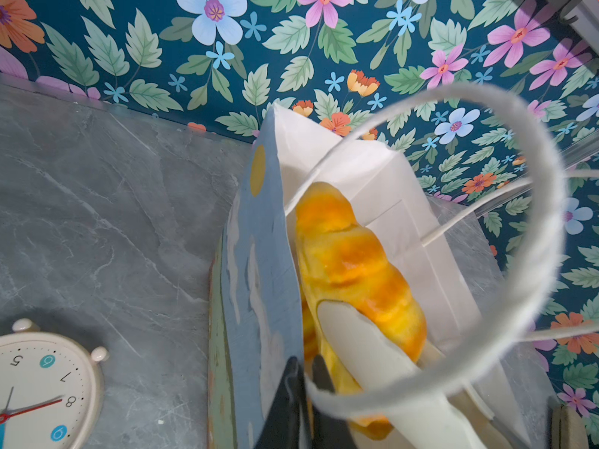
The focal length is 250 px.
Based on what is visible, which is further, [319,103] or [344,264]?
[319,103]

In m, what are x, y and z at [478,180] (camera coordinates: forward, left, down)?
(0.699, -0.512, -0.117)

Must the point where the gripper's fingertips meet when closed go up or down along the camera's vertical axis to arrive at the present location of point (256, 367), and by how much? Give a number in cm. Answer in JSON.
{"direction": "down", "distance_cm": 1.9}

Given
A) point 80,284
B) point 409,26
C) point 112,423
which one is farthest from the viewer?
point 409,26

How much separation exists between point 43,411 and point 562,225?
3.282 feet

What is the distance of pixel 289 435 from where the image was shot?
6.1 centimetres

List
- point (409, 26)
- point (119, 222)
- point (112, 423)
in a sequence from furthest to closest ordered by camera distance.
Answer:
point (409, 26) > point (119, 222) > point (112, 423)

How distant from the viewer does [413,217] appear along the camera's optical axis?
0.615ft

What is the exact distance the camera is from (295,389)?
0.250ft

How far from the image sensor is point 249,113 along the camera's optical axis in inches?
18.64

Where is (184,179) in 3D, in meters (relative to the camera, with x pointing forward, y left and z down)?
(0.410, 0.183, -0.067)

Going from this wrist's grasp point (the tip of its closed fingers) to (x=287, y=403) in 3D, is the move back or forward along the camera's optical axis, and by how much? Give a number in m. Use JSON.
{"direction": "back", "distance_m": 0.023}

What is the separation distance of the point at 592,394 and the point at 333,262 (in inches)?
33.32

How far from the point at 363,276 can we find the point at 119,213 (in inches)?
14.04

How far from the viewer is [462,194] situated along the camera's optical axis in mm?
748

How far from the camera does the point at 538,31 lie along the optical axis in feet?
1.281

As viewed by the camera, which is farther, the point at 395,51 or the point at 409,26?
the point at 395,51

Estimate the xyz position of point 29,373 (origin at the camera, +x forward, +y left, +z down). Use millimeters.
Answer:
(229, 239, 124)

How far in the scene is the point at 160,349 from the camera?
11.72 inches

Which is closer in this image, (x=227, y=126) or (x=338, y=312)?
(x=338, y=312)

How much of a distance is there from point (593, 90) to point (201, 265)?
0.793 m

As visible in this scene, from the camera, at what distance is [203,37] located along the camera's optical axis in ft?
1.214

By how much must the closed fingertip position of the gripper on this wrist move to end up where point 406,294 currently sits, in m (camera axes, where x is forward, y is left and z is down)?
(0.030, -0.051, -0.019)

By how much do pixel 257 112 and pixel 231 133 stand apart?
7.2cm

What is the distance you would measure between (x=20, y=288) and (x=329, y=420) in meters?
0.368

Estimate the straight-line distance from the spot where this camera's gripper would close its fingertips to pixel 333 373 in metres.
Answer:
0.027

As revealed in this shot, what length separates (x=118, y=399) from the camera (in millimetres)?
265
